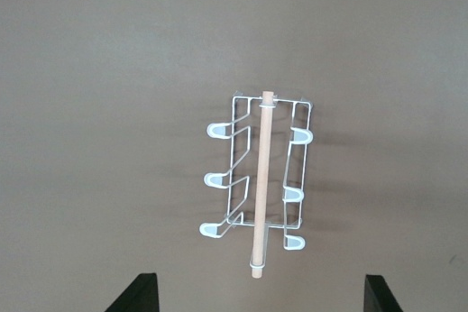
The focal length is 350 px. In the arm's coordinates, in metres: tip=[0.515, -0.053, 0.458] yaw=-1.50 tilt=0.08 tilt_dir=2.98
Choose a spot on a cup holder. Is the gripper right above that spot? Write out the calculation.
Cup holder: pixel (259, 178)
Where the gripper would land: (282, 156)
Gap right in the picture: about -0.025 m
Gap up in the picture: about -0.002 m
Picture right, in the arm's axes = (cos(yaw), sin(yaw)) = (cos(-1.50), sin(-1.50)) = (0.071, -0.997)
Picture up, in the arm's axes = (-sin(yaw), cos(yaw)) = (0.997, 0.071)
Move = gap right * picture right + gap up * picture up = -0.025 * (0.071, -0.997) + (-0.002) * (0.997, 0.071) = (-0.004, 0.025) m
Target = tip + move = (0.515, -0.053) + (-0.004, 0.025) = (0.511, -0.028) m
Length of the move = sqrt((-0.004)^2 + 0.025^2) = 0.025 m
Lined up (within 0.02 m)? 0.025 >= 0.02, so no
